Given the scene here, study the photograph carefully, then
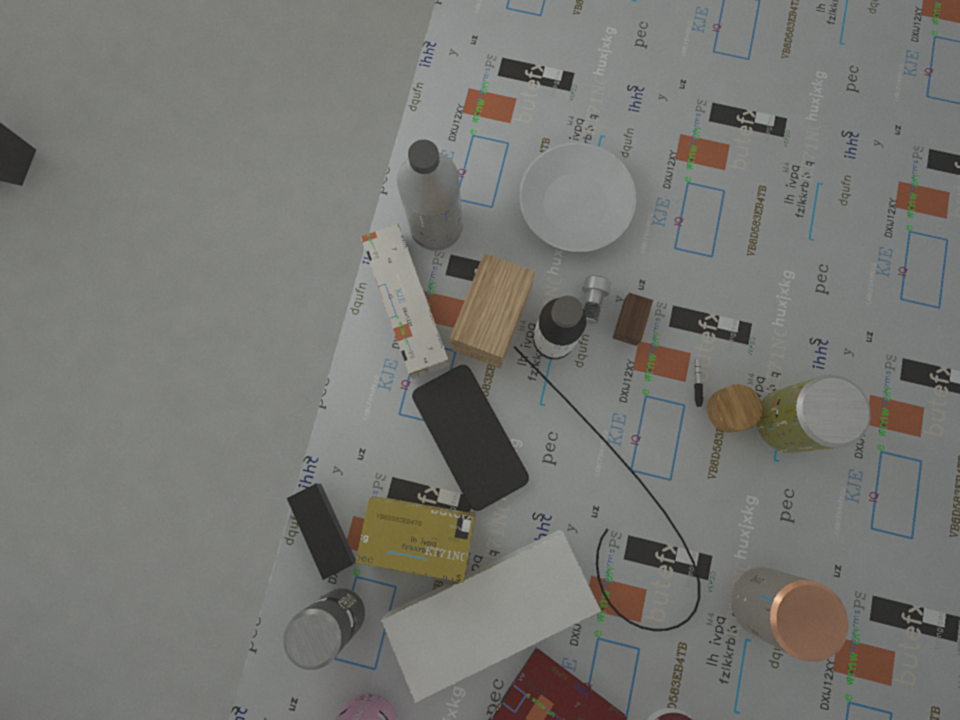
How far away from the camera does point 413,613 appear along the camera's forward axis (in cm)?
69.5

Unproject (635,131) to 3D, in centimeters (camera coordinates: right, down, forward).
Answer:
(19.7, -28.9, 84.5)

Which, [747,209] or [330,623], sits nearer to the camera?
[330,623]

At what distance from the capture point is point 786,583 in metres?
0.65

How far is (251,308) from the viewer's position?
1648 millimetres

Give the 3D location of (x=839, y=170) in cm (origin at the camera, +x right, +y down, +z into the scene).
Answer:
(44.9, -23.6, 83.3)

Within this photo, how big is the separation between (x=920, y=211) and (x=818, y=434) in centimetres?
36.6

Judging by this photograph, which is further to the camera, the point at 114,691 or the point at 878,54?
the point at 114,691

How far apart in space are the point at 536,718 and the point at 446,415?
33.7 centimetres

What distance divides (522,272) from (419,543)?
30.9 cm

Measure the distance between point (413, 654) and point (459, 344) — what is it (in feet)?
1.08

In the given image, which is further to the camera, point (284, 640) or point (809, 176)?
point (809, 176)

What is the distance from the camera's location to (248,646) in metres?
1.50

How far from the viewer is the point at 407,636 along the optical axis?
2.268ft

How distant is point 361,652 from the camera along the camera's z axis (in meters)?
0.73

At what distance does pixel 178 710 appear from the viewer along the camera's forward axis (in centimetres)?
147.7

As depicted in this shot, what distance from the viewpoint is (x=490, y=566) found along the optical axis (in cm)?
71.3
